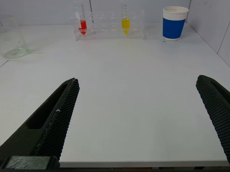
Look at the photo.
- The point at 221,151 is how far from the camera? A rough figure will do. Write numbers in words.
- Twenty-one centimetres
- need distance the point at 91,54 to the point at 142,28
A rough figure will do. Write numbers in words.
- Twenty-one centimetres
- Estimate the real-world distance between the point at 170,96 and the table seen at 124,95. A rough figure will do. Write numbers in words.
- Nine centimetres
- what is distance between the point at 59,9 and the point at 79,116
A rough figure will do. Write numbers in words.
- Fifty-five centimetres
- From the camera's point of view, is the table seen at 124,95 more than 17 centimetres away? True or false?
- True
